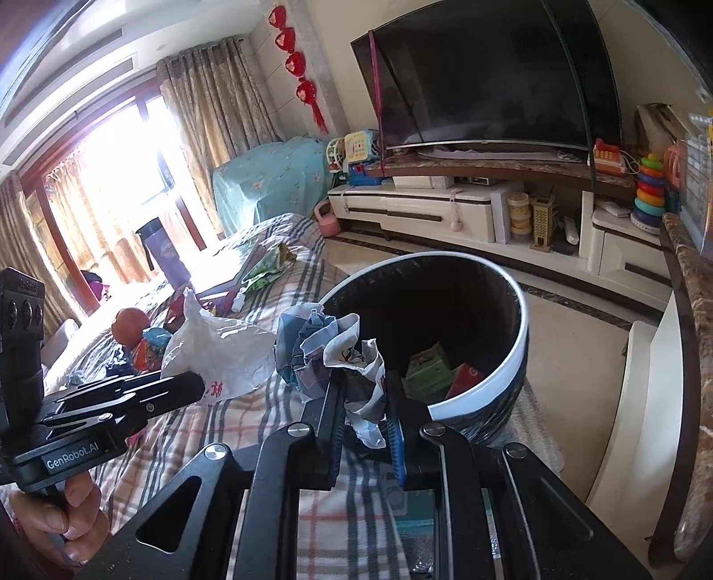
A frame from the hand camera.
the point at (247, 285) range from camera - 39.3 centimeters
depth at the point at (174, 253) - 54.6 centimeters
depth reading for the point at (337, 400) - 9.5 centimeters
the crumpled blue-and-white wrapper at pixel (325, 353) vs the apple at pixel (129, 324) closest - the crumpled blue-and-white wrapper
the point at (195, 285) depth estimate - 47.4 centimeters
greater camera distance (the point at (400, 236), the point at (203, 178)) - the point at (203, 178)
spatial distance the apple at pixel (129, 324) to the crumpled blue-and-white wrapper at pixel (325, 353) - 55.3 centimeters
